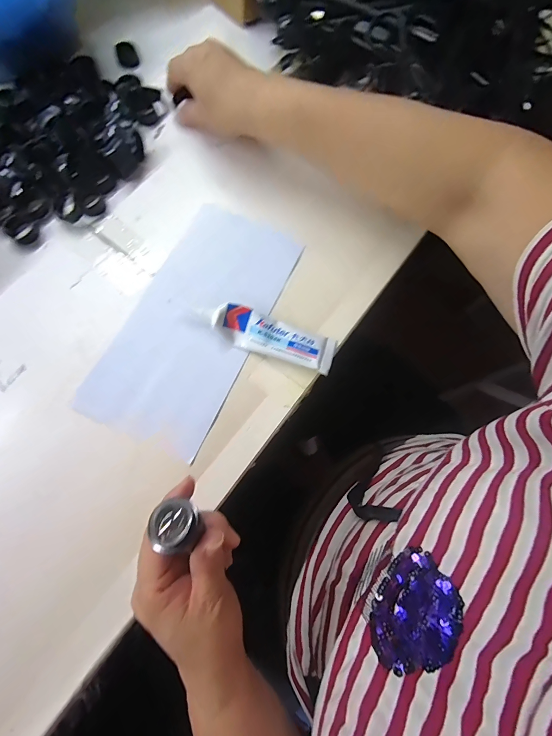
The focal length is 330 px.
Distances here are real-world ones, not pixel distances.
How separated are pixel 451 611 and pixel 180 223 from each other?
1.287 feet

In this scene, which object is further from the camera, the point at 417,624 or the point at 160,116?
the point at 160,116

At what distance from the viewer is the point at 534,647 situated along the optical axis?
16.8cm

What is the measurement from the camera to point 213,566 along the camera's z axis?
19.8cm

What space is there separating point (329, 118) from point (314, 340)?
18.7cm

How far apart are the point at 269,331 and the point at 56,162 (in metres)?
0.272

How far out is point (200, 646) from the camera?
19.3cm

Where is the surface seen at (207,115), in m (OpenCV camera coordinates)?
(-0.069, -0.254, 0.328)

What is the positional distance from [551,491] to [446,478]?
73mm

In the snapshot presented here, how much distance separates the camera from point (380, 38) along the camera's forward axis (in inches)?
13.78

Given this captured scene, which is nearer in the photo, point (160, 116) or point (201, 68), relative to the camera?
point (201, 68)

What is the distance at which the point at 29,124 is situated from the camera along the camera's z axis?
1.074 feet

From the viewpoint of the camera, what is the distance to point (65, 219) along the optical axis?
326mm

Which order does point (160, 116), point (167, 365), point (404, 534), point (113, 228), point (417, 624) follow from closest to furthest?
point (417, 624), point (404, 534), point (167, 365), point (113, 228), point (160, 116)

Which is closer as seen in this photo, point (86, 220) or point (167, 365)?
point (167, 365)

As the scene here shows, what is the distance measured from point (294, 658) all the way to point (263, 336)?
1.078 feet

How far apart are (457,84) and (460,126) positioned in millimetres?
205

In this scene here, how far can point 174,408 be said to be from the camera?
0.930 feet

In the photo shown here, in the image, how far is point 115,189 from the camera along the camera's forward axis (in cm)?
34.5

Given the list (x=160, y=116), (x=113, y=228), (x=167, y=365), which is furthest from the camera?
(x=160, y=116)

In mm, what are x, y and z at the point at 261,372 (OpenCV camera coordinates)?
(-13, 4, 293)

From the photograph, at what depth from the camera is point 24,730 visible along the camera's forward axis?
0.728 feet

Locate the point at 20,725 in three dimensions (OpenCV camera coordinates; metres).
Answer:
(-0.174, 0.244, 0.222)
